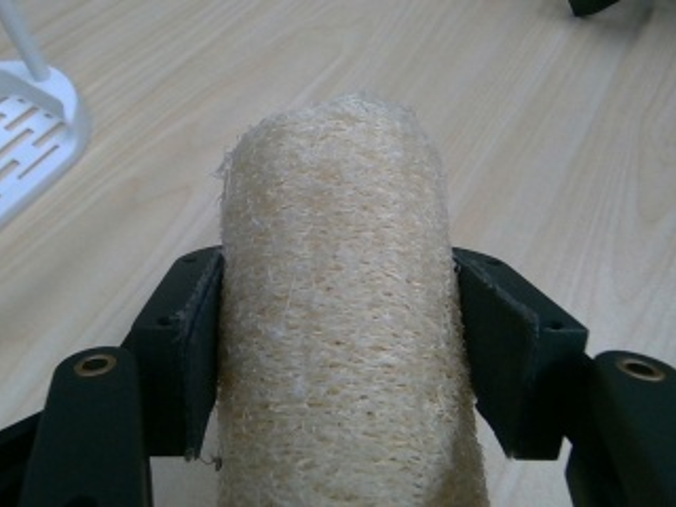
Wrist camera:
**How far is the tan loofah roll located at (x=339, y=307) from where the picture was taken?**
64 mm

**depth from camera for the surface at (x=584, y=459)**
69 mm

**Looking from the camera, how much further away is the surface at (x=406, y=74) than the surface at (x=455, y=383)?**
165 mm

**Can you tell how far the surface at (x=155, y=400) is from the camera?**
66 mm

**Compute the depth of the surface at (x=664, y=161) in camera coordinates.**
222 mm

**In this picture, how far from the camera is the surface at (x=163, y=117)?**
205 mm

**Give me the range from the camera to the surface at (x=432, y=113).**
224 mm

